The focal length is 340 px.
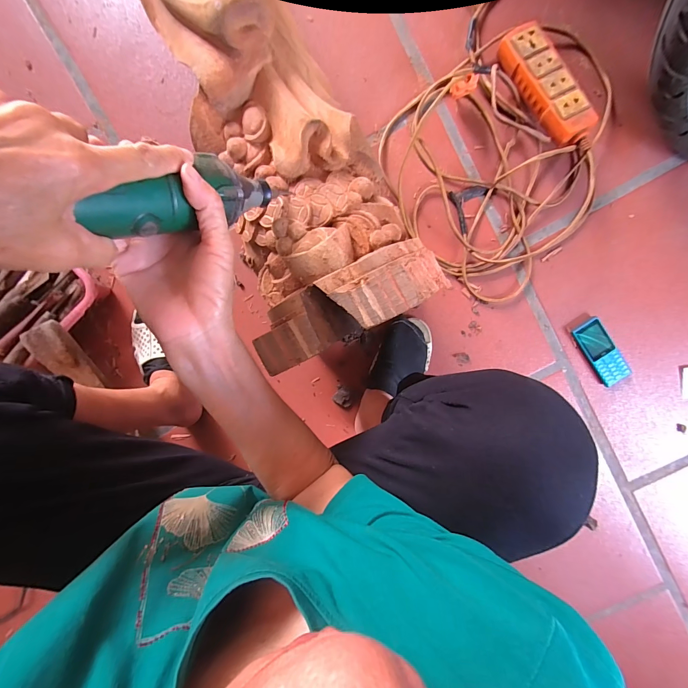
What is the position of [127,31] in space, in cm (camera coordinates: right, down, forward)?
(-36.3, -52.4, 56.6)

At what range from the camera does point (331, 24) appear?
558 mm

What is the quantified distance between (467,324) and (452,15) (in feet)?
1.642

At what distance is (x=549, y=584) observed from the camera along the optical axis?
681 millimetres

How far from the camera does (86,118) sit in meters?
0.586

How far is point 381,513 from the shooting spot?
0.252 meters

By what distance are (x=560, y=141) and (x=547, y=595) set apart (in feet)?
1.951

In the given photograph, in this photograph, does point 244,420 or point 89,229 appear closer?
point 89,229

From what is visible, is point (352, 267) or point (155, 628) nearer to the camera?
point (155, 628)

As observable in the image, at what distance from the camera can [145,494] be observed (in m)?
0.365

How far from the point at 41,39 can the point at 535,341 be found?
39.92 inches

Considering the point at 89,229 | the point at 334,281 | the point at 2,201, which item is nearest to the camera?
the point at 2,201

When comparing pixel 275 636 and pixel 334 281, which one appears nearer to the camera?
pixel 275 636

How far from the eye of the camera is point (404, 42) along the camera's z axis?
0.562 metres

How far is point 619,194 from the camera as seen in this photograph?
579mm

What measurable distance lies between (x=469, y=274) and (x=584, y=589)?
68.5cm

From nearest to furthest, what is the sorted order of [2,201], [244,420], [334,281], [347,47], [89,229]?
[2,201]
[89,229]
[244,420]
[334,281]
[347,47]

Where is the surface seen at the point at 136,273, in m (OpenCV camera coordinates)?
(-0.158, -0.054, 0.256)

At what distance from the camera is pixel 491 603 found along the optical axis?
0.165 m

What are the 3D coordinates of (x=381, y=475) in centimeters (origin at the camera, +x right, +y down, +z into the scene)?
(3.1, 11.1, 28.4)

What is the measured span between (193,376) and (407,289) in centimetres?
20.6

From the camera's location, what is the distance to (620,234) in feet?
1.934

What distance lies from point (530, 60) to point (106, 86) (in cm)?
69.7
